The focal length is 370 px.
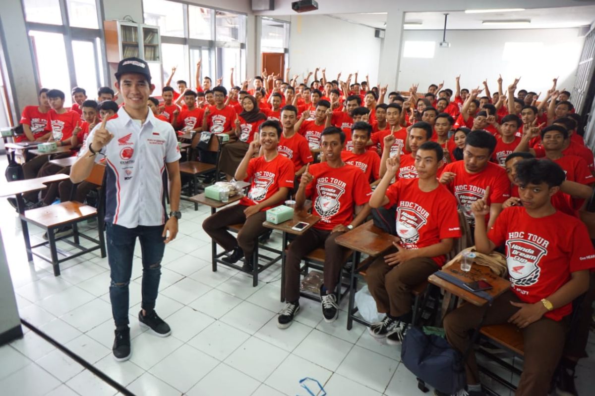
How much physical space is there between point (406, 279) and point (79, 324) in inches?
89.4

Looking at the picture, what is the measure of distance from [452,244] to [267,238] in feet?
6.78

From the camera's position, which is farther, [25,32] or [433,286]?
[25,32]

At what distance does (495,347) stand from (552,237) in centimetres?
94

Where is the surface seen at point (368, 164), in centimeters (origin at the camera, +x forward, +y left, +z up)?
(362, -69, 33)

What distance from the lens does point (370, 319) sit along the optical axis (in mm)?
2639

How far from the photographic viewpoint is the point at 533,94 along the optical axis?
7.60 m

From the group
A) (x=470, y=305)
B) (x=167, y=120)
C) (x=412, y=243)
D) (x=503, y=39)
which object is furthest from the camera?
(x=503, y=39)

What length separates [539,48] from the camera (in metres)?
13.9

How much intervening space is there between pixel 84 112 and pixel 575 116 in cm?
613

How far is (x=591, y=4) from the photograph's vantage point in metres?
6.94

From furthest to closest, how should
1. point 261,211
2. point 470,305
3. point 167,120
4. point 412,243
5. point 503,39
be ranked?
point 503,39, point 167,120, point 261,211, point 412,243, point 470,305

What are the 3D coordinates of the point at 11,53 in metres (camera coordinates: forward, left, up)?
(6.01, 4.63, 2.34)

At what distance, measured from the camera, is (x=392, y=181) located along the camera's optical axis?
3229mm

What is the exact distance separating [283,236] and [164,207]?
893 millimetres

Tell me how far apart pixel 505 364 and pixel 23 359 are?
2.91 metres

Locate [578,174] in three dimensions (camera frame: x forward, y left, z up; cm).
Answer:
(318, -240, 20)

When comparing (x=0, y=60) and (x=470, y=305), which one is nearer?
(x=470, y=305)

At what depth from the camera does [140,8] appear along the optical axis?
7652 millimetres

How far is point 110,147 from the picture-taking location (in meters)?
2.03

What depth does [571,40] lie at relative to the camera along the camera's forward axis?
1334cm

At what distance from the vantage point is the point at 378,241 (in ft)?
8.05

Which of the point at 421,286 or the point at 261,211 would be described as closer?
the point at 421,286
